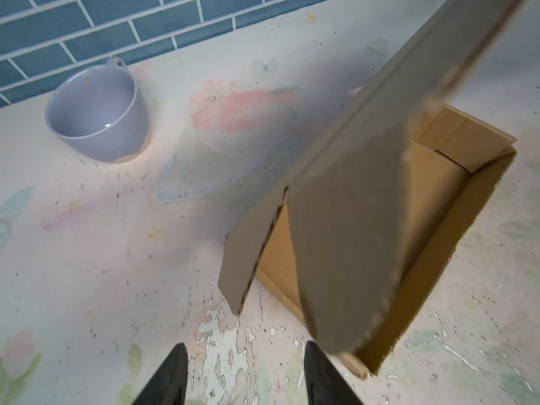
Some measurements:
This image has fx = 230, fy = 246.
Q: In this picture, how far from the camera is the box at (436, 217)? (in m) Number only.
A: 0.274
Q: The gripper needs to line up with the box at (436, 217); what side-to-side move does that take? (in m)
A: right 0.232
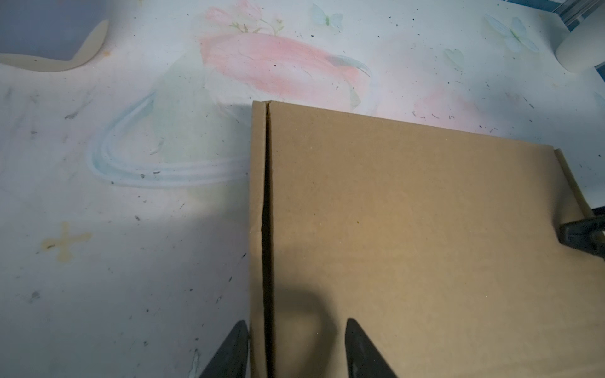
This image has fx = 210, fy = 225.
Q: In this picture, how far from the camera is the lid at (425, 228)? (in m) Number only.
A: 0.140
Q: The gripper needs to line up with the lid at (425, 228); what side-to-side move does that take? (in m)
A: right 0.086
